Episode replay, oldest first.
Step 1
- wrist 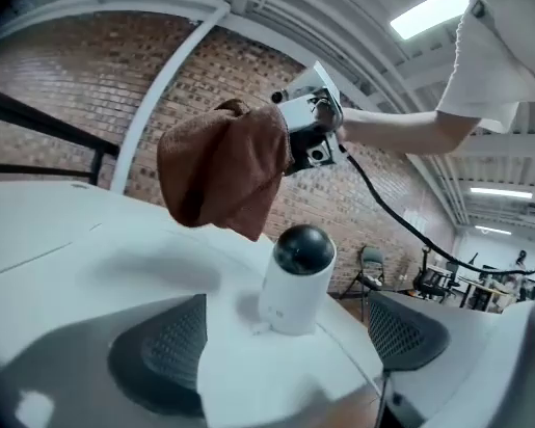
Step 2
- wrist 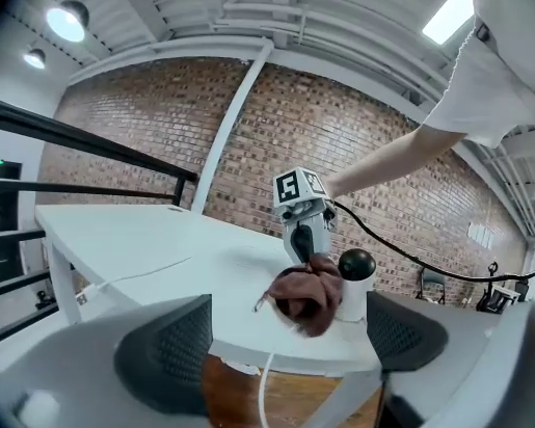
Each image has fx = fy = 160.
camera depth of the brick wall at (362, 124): 1.26 metres.
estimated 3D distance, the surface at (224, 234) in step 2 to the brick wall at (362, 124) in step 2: 1.61 metres.
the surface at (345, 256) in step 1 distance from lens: 1.65 metres.
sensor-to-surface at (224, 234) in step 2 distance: 0.54 metres.
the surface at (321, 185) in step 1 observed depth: 1.45 metres.
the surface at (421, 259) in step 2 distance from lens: 1.23 metres.
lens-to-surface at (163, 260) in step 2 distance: 0.25 metres.
